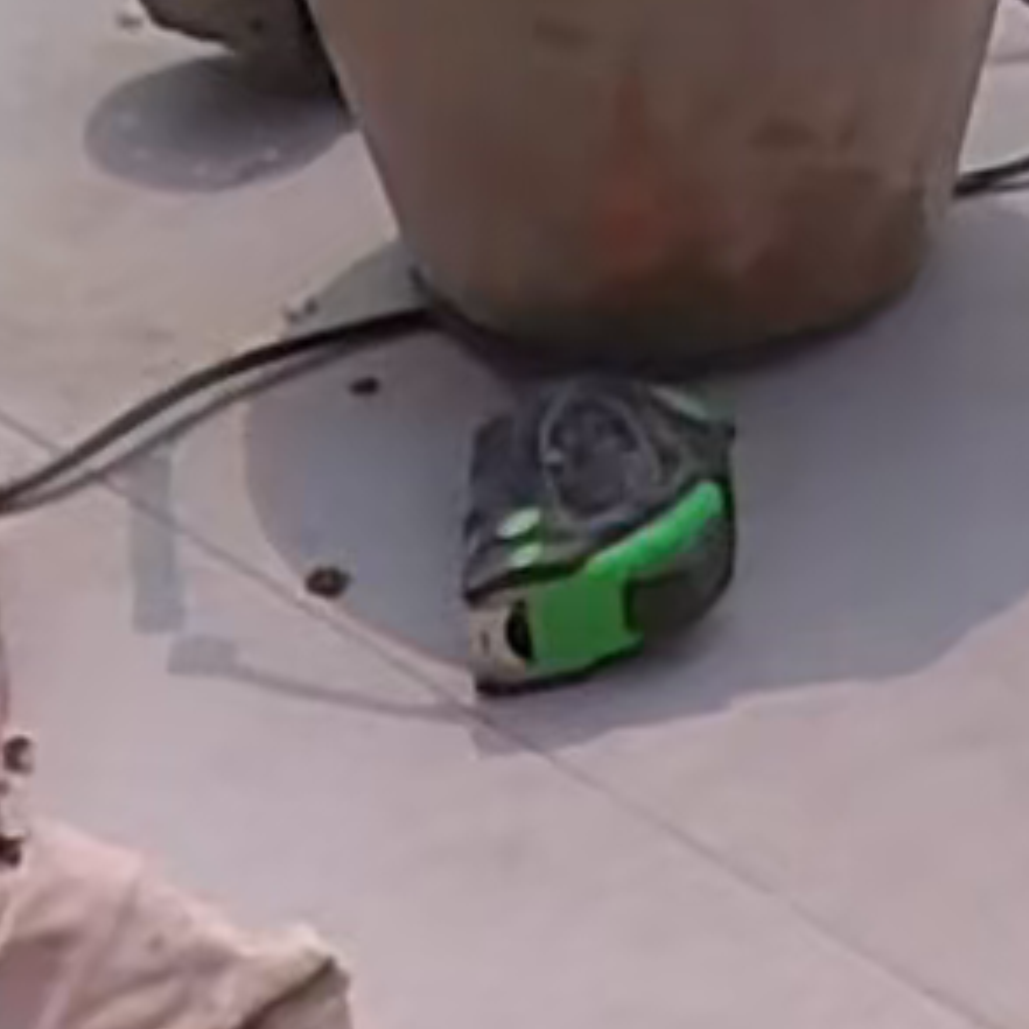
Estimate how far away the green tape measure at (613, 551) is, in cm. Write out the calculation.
Edge pixels: (586, 374), (586, 673)
Real span: about 8.7 cm
Apparent span = 673 - 374 = 299 px
Focal length: about 2480 px
Depth = focal length * real span / apparent span = 2480 * 8.7 / 299 = 72.2 cm
